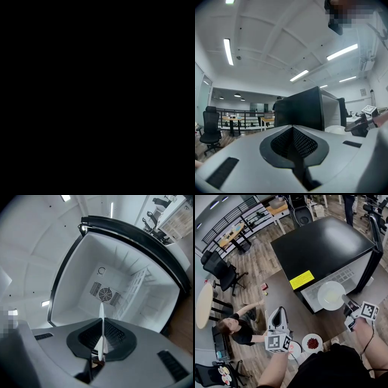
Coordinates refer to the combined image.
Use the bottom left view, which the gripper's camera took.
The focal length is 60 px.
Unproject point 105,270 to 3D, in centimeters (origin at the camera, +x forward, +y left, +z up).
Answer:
(34.3, -5.4, 13.5)

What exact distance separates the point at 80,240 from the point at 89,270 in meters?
0.176

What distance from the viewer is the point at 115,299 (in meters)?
0.348

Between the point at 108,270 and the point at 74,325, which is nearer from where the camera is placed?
the point at 74,325

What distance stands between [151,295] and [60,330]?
42.4 centimetres

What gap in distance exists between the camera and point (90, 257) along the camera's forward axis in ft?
0.804

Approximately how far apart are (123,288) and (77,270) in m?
0.279

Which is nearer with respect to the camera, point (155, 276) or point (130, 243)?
point (130, 243)

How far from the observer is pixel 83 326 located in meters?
0.073

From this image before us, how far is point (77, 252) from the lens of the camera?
0.168 m

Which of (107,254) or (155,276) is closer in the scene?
(155,276)

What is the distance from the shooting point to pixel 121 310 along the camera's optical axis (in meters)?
0.202

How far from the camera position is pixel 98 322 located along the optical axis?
9.2cm

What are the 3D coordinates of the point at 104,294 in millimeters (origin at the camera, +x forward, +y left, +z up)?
(357, -53, -16)

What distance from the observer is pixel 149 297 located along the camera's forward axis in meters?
0.260

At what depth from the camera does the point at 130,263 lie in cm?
18.3

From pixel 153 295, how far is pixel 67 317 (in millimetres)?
493
